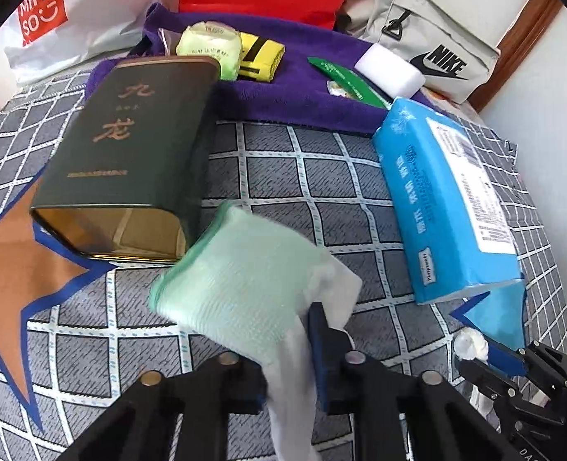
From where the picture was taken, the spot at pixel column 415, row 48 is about 28.6cm away.
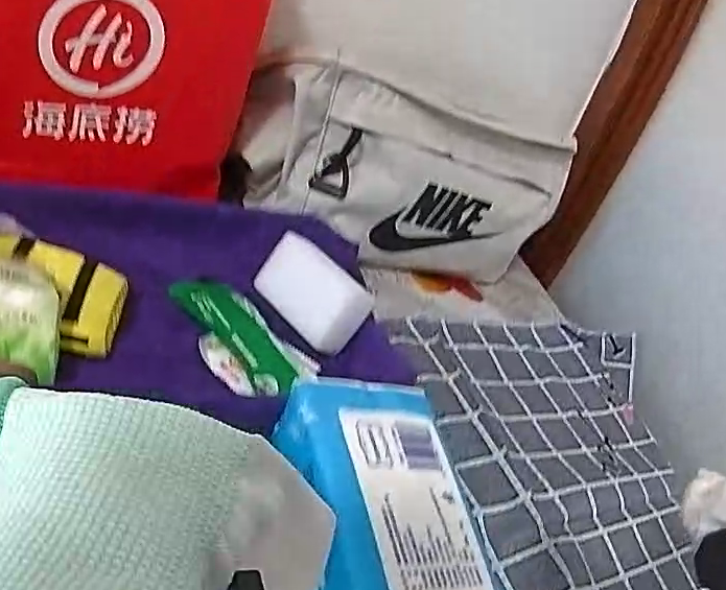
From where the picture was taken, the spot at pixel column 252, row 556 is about 11.4cm away.
